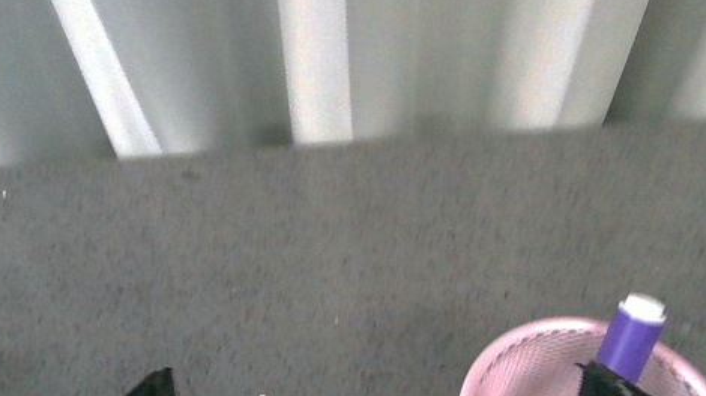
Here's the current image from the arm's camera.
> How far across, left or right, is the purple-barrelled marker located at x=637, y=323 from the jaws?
Right: 3.7 inches.
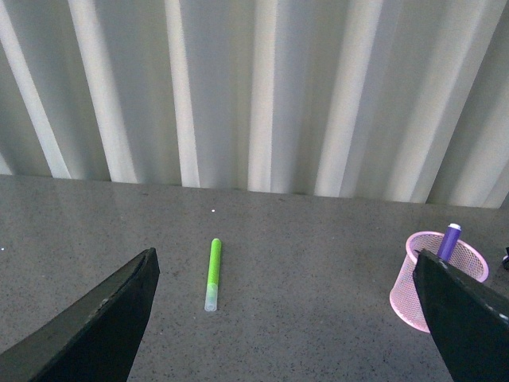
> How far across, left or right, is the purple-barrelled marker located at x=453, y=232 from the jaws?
Right: 9.5 inches.
